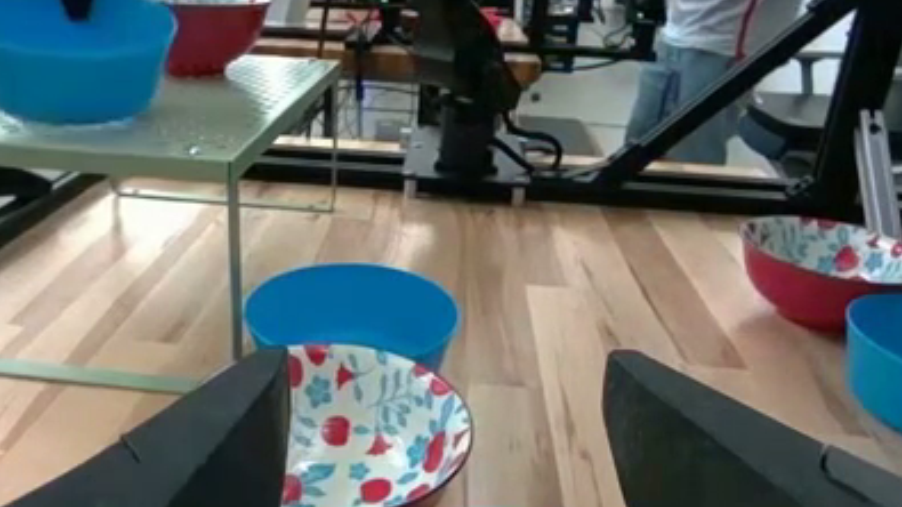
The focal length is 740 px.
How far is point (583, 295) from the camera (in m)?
0.555
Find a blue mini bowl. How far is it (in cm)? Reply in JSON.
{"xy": [371, 307], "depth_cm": 45.5}
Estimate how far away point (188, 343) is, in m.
0.468
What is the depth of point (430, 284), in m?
0.433
